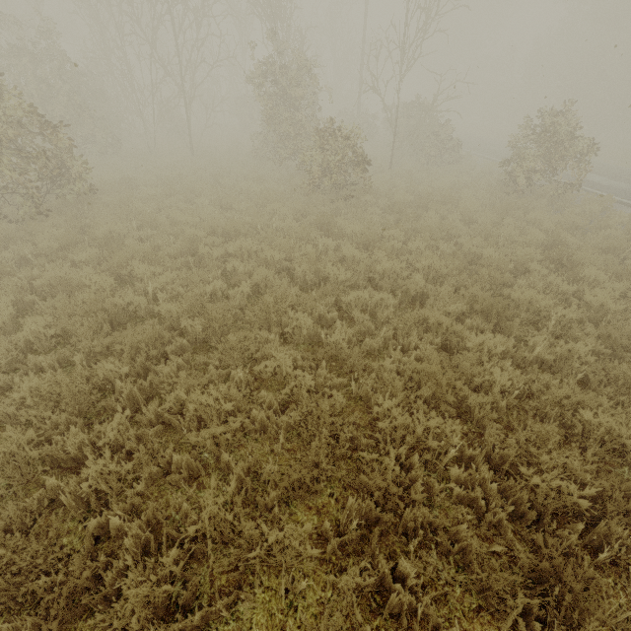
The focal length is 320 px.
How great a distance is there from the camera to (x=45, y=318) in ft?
17.3

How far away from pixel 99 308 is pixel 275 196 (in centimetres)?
768

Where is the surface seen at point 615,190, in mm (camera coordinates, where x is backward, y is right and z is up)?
(-13914, 13240, 5500)

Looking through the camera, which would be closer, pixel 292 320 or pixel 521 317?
pixel 292 320

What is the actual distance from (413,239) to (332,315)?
3938mm

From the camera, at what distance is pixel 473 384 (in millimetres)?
4430

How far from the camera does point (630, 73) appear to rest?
2419 centimetres

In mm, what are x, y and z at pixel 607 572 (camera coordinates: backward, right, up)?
(-2844, 2635, -2315)

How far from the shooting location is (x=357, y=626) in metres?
2.58

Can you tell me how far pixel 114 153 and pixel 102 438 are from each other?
17.8 metres

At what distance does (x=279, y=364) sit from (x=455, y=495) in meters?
2.61

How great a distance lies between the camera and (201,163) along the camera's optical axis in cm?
1545

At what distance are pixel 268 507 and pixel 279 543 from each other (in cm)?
50

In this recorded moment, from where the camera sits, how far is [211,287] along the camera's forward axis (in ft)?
20.3

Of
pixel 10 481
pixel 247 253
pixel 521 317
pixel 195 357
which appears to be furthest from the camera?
pixel 247 253

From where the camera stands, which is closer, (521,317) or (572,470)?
(572,470)

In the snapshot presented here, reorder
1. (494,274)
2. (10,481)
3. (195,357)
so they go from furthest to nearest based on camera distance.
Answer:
1. (494,274)
2. (195,357)
3. (10,481)

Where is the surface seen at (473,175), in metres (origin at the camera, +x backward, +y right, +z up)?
(-15.23, 7.64, 6.78)

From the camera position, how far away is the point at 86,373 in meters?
4.35

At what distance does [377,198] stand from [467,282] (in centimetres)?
647

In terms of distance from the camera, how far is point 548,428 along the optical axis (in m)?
3.35

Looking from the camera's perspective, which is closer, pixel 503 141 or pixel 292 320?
pixel 292 320

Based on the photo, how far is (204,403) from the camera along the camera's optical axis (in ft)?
12.0
